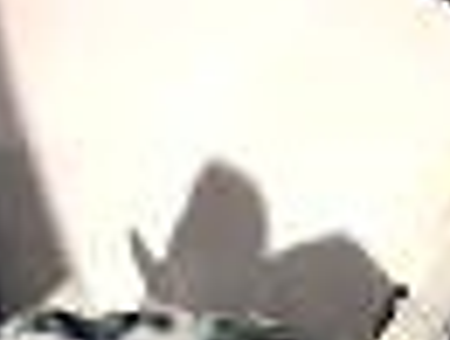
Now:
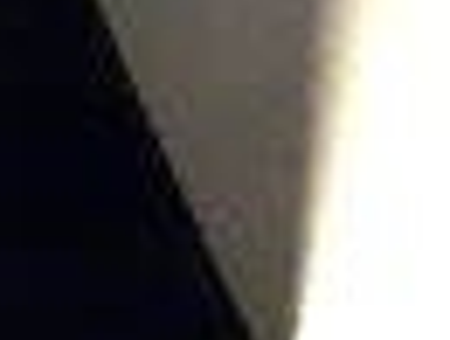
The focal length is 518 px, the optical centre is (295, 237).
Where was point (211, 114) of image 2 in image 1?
out of view
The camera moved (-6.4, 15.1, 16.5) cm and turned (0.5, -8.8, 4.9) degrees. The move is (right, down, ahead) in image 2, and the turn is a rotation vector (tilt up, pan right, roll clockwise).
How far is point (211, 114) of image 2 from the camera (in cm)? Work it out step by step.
Match in image 1: out of view, so can't triangulate
Depth by eye ≈ 13.9 cm
